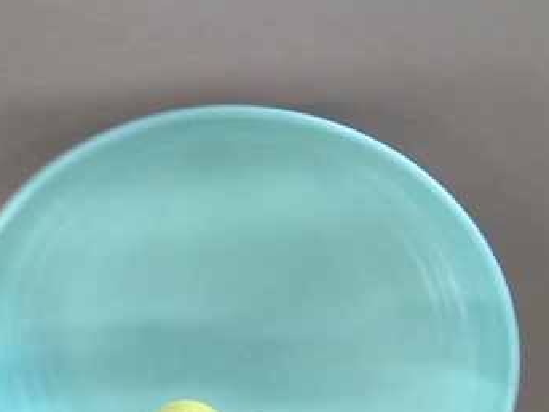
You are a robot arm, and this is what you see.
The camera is 22 cm above the table.
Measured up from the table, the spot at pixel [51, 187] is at 2 cm.
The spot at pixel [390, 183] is 2 cm above the table.
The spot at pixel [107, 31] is 0 cm above the table.
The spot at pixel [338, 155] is 2 cm above the table.
